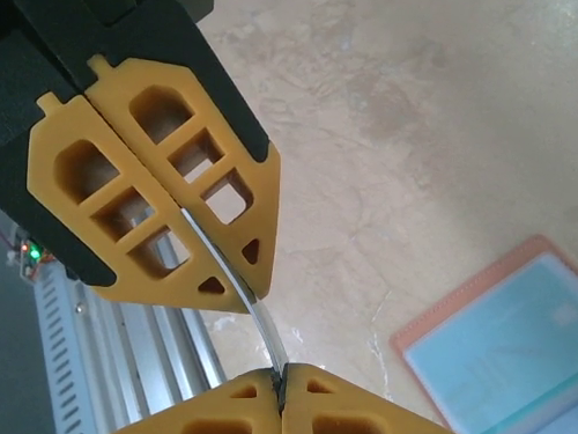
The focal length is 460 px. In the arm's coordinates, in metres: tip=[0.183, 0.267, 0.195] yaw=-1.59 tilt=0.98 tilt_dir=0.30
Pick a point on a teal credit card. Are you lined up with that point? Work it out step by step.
Teal credit card: pixel (540, 341)
Spot straight below the gripper: (432, 420)
Offset right in the picture ≈ 0.058 m
Offset up in the picture ≈ 0.035 m
Picture right, in the arm's axes = (cos(yaw), sin(yaw)) = (cos(-1.59), sin(-1.59)) = (-0.019, -1.000)
Picture up, in the arm's axes = (-sin(yaw), cos(yaw)) = (1.000, -0.019)
Move = offset right × picture right + offset up × picture up = 0.058 × (-0.019, -1.000) + 0.035 × (1.000, -0.019) = (0.034, -0.059) m
New position = tip + move = (0.183, 0.267) + (0.034, -0.059) = (0.217, 0.208) m
Distance to move = √(0.034² + (-0.059)²) = 0.068 m
Lined up (within 0.02 m)? 0.068 ≥ 0.02, so no
